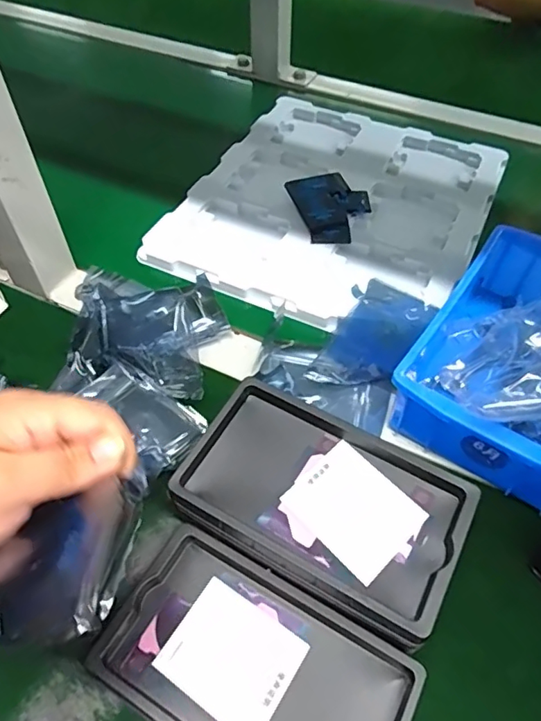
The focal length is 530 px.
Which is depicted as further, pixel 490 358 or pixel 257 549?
pixel 490 358

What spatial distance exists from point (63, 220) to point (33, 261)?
19.0 cm

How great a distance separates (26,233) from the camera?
1.353 feet

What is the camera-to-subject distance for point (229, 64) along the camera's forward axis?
756 millimetres

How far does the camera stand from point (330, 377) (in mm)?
394

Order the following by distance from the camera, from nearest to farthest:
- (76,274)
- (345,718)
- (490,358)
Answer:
(345,718), (490,358), (76,274)

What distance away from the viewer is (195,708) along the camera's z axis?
277mm

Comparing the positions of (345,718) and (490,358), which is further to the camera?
(490,358)

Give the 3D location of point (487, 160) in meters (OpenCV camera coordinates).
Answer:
(0.237, -0.218, 0.575)

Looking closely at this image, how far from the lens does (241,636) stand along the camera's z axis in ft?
0.974

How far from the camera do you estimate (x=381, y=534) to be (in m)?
0.300

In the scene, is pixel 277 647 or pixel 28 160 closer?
pixel 277 647

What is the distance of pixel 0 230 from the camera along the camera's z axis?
0.442 m

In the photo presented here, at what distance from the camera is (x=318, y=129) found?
0.635m

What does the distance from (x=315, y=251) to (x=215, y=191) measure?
0.136m

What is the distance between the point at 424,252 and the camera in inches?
19.38

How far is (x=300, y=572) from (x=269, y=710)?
71mm

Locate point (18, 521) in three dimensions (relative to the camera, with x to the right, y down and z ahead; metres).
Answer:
(-0.103, 0.066, 0.214)

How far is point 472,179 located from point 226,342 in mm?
328

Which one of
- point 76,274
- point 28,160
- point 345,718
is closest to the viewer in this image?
point 345,718

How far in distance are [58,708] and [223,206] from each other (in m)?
0.428

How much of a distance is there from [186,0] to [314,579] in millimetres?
1032

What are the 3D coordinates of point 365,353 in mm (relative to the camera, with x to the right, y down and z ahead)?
(72, -6, 403)
